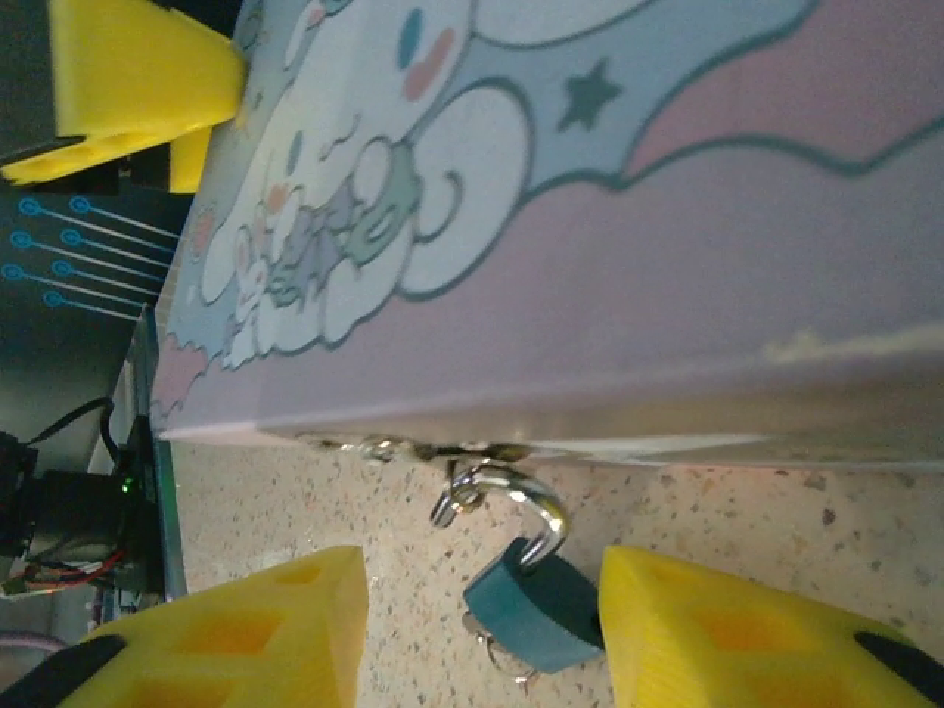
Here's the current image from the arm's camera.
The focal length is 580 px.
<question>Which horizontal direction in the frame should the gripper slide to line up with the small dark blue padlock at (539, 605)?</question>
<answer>Right</answer>
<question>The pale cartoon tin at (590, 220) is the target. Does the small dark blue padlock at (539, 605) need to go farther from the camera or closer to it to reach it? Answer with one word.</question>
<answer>Closer</answer>
